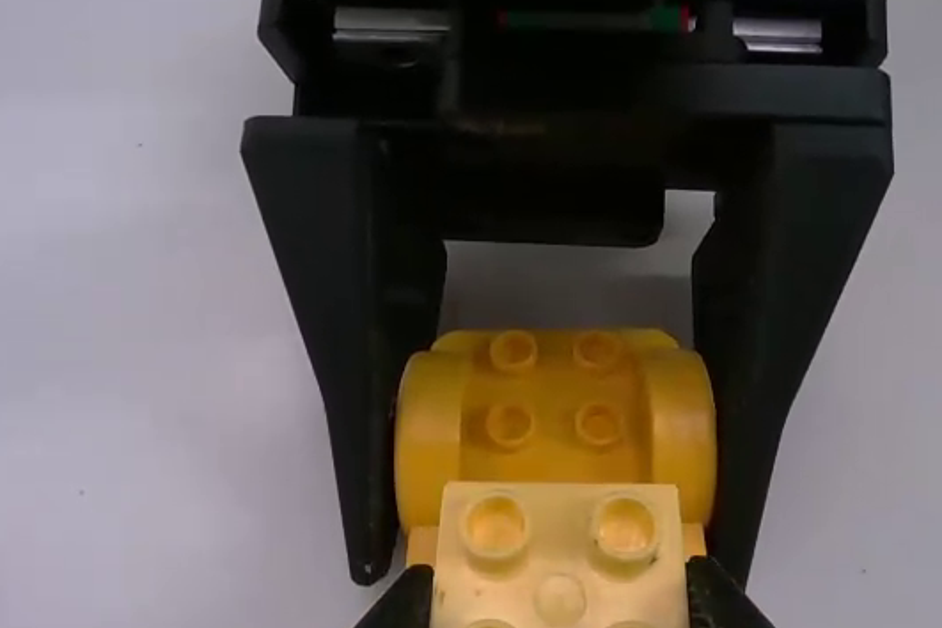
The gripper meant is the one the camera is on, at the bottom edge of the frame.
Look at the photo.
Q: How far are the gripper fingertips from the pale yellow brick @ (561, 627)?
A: The distance from the fingertips to the pale yellow brick @ (561, 627) is 0.7 centimeters.
